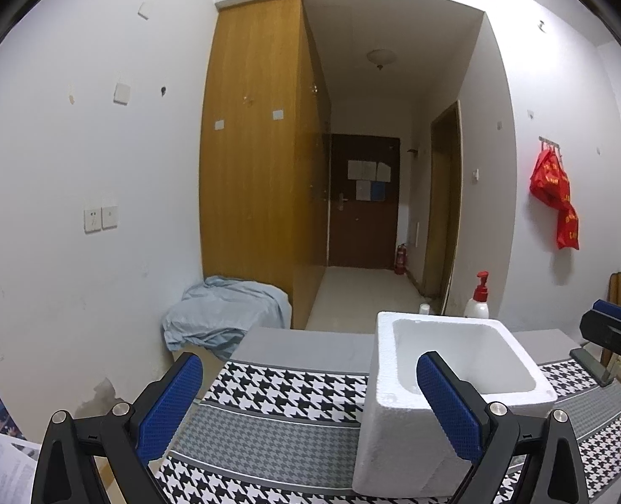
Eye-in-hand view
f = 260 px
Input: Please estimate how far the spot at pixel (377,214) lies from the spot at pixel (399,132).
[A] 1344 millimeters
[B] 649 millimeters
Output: [A] 1344 millimeters
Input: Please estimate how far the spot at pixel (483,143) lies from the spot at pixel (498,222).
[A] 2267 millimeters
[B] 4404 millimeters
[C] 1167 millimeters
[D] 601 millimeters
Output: [D] 601 millimeters
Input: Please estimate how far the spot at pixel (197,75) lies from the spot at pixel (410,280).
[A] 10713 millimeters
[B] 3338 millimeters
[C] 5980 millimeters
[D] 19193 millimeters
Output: [B] 3338 millimeters
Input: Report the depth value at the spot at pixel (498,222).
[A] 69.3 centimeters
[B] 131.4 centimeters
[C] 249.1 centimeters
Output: [B] 131.4 centimeters
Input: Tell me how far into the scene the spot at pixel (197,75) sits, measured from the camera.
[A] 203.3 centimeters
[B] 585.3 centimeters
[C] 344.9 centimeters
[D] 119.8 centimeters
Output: [D] 119.8 centimeters
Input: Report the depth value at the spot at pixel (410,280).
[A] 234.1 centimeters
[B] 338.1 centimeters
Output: [B] 338.1 centimeters
